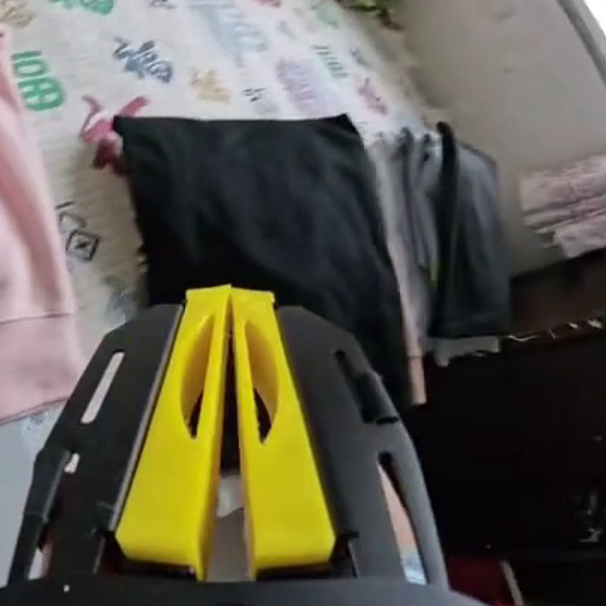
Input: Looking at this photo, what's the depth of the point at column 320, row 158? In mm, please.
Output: ~463 mm
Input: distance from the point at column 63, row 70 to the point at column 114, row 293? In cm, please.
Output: ~27.7 cm
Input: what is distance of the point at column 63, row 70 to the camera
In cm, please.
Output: ~39.1 cm
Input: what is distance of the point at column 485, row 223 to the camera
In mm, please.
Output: ~676 mm
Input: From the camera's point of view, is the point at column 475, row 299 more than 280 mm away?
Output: yes
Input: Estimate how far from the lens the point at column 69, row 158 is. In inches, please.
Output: ~15.0 in
